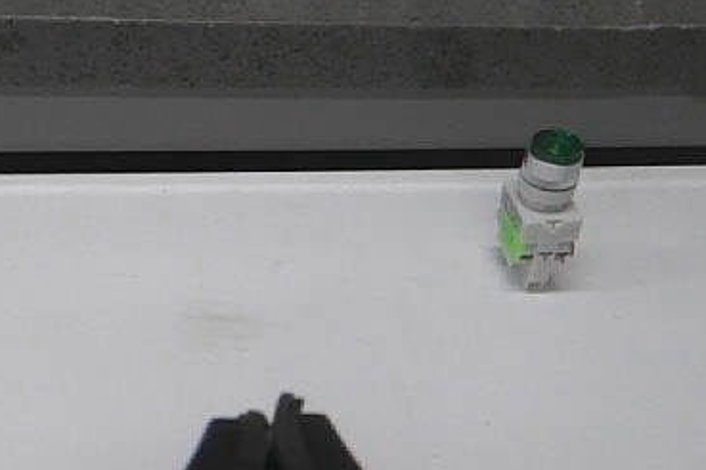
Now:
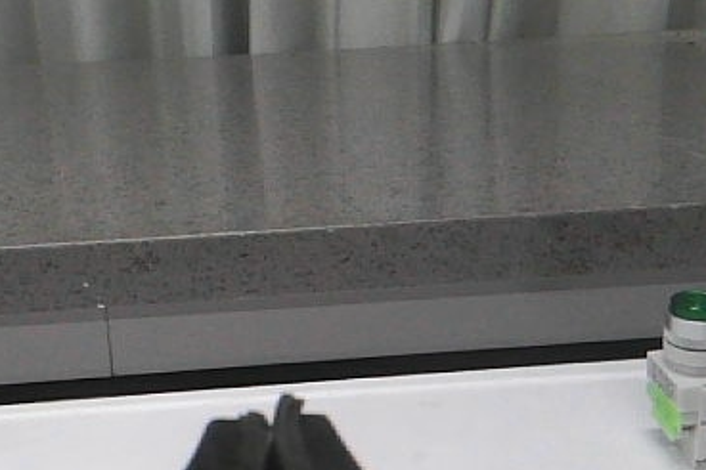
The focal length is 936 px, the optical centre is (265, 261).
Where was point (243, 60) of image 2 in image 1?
out of view
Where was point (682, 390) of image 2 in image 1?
[527, 225]
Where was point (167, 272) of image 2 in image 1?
[34, 54]
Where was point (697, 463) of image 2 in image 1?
[529, 285]
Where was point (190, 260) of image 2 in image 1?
[59, 44]
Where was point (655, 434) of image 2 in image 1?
[495, 252]
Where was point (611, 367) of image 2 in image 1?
[466, 177]
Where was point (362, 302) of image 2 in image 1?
[239, 98]
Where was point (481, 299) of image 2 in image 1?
[357, 102]
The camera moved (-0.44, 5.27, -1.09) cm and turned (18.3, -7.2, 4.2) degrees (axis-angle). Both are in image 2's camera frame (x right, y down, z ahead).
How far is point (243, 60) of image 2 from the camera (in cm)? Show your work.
Same point in image 1: out of view, so can't triangulate
Depth by eye ≈ 105.5 cm
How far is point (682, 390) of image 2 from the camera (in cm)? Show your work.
Same point in image 1: (527, 225)
Lens distortion: small
Without the rotation = (527, 225) rotated by (-18.3, 7.2, -4.2) degrees = (681, 511)
Shift in y = 511 - 390 = 121 px
Pixels from centre = 511 - 261 = 250 px
Depth = (focal length · move down - pixels from centre · move ahead) / shift = (936 · 5.27 - 250 · (-1.09)) / 121 = (4932.72 - (-272.5)) / 121 = 5205.22 / 121 = 43.0 cm
